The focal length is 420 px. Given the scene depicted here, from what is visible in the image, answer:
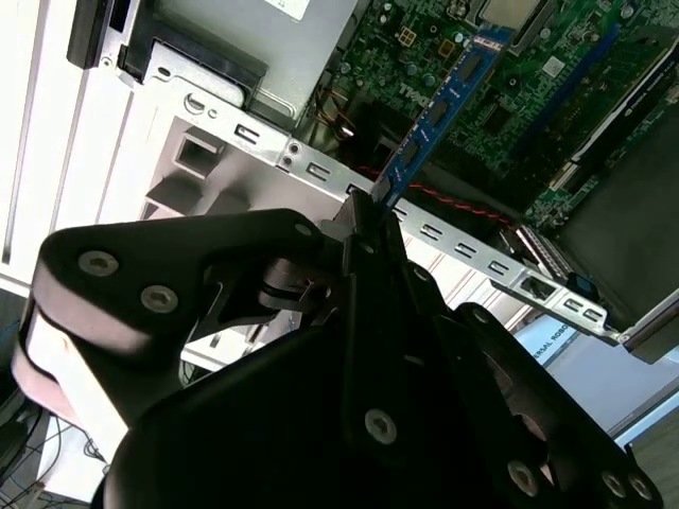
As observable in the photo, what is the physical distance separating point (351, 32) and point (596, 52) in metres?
0.179

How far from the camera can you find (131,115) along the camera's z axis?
0.362 m

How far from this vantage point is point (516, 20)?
0.297m

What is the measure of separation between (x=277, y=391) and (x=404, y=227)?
15.6cm

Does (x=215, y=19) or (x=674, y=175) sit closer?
(x=215, y=19)

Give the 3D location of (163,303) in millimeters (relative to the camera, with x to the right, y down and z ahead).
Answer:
(-31, 9, 74)

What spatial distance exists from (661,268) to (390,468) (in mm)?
306

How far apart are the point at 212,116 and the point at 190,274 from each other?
0.434ft

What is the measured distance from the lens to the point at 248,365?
0.074 meters

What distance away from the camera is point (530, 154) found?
0.323 m

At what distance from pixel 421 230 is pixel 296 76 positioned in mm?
97

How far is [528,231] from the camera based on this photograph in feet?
1.184

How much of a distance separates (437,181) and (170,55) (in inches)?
5.44

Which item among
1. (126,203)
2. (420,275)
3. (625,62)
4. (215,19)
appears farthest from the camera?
(126,203)

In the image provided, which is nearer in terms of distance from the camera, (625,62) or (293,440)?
(293,440)

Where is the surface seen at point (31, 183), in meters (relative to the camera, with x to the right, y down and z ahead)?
(-0.296, -0.065, 0.400)

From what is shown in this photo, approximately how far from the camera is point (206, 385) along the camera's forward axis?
6.7 centimetres

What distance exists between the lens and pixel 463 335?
0.098 m

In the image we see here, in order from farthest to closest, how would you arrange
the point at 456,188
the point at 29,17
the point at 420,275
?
the point at 29,17 → the point at 456,188 → the point at 420,275

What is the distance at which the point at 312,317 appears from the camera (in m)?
0.113

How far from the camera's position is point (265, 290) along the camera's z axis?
109 mm

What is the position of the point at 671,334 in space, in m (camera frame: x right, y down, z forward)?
(0.198, 0.050, 0.248)
